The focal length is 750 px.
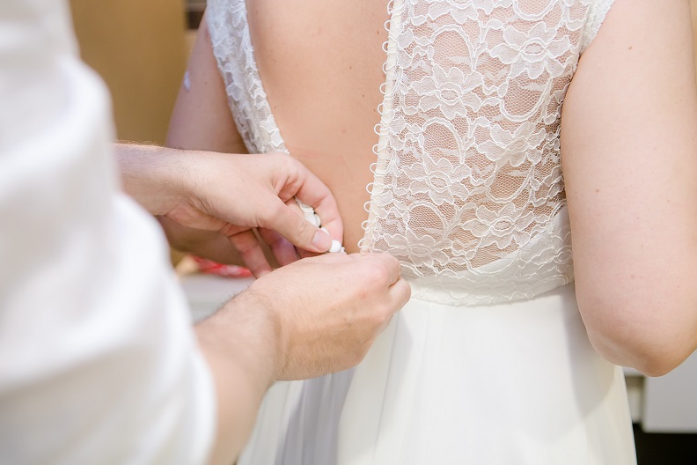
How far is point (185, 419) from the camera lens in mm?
358

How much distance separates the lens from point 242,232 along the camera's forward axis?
0.95m

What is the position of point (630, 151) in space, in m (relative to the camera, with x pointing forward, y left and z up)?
(0.70, -0.26, 0.07)

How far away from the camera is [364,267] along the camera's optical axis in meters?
0.76

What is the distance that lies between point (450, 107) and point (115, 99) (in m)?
1.33

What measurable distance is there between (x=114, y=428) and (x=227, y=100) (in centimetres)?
73

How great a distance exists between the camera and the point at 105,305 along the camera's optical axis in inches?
12.1

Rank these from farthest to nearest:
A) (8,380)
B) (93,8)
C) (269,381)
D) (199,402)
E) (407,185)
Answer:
(93,8)
(407,185)
(269,381)
(199,402)
(8,380)

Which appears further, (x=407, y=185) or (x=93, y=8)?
(x=93, y=8)

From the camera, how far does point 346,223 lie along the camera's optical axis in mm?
915

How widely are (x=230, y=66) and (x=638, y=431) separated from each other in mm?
1772

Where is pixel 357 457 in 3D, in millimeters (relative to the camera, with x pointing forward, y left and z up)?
(940, -11, -282)

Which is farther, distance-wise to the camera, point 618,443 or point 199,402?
point 618,443

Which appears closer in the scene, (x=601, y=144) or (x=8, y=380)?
(x=8, y=380)

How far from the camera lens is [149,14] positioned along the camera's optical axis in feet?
7.04

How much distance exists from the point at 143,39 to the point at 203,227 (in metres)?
1.35

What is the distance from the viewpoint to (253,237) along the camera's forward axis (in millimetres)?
962

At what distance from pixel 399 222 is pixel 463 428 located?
273mm

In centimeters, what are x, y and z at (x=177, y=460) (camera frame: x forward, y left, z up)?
(35, 8, -11)

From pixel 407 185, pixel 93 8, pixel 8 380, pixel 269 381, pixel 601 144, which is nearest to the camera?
pixel 8 380

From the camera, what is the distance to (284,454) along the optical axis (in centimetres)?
104

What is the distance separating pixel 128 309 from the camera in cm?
31

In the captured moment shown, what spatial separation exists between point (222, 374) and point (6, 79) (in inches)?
8.2
